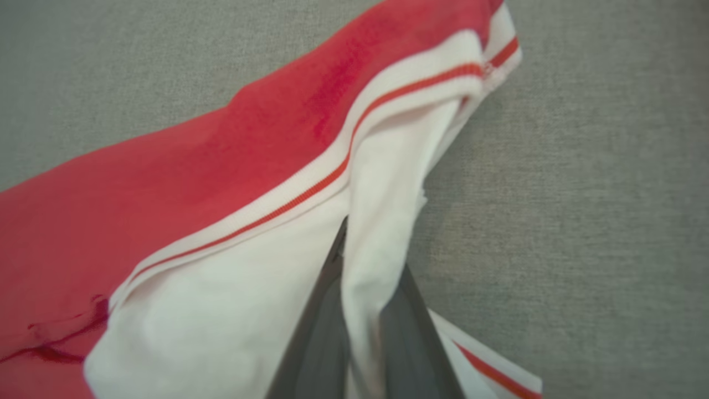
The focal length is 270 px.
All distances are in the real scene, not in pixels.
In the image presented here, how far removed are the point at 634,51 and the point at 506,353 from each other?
13.0cm

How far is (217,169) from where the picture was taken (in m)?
0.125

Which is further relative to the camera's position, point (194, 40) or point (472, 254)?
point (194, 40)

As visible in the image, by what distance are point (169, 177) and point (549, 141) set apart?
0.166 m

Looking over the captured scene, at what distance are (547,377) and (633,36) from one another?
13.9 cm

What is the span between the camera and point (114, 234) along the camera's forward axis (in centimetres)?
13.1

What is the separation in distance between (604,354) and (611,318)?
1.2 centimetres

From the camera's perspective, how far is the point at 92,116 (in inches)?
6.30

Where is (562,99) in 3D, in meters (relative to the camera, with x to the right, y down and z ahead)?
(0.083, -0.039, 0.105)

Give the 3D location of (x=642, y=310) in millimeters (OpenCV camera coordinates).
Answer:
(98, 38, 87)

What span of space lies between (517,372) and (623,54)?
131 millimetres

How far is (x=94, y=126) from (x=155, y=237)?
9.4cm

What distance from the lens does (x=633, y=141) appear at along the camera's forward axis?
9.7 cm

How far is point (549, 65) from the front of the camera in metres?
0.110

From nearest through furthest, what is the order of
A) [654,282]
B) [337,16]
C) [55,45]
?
[654,282] < [337,16] < [55,45]

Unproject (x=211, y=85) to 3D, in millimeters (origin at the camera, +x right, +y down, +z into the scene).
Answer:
(-75, -60, 143)

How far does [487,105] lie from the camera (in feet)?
0.363

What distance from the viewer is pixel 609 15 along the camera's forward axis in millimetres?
110

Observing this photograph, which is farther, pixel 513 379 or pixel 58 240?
pixel 58 240

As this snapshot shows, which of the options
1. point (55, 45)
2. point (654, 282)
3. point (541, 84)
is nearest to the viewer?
point (654, 282)

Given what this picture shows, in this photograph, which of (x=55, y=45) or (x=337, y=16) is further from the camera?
(x=55, y=45)

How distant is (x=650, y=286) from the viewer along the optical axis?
0.288 feet

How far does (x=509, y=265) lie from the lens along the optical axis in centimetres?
9.8
